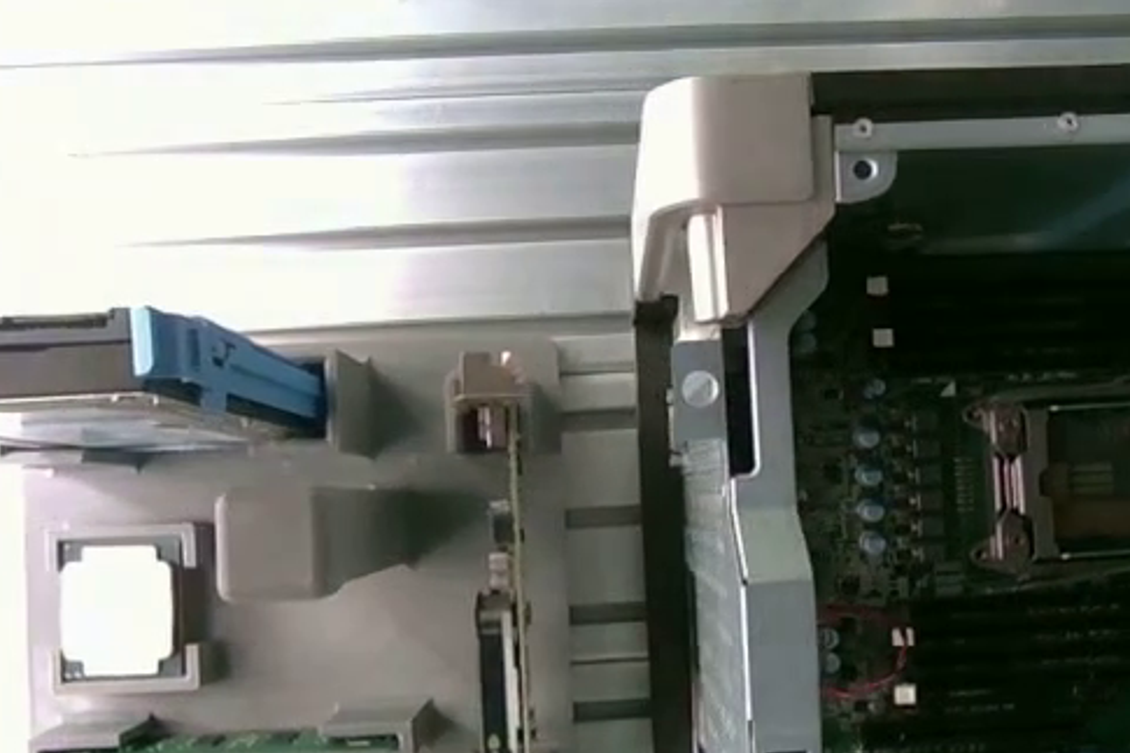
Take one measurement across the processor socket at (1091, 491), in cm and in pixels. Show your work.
Physical size ≈ 7.1 cm
Edge pixels: (1087, 389), (1095, 568)
Apparent size = sqrt((1095 - 1087)^2 + (568 - 389)^2) = 179 px
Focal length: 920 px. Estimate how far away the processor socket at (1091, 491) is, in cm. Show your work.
Distance from the camera = focal length * physical size / apparent size = 920 * 7.1 / 179 = 36.5 cm
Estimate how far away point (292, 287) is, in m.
0.379
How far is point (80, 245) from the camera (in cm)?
37.7
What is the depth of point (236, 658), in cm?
36.6
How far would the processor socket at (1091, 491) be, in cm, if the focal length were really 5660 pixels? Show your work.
Distance from the camera = focal length * physical size / apparent size = 5660 * 7.1 / 179 = 224.5 cm
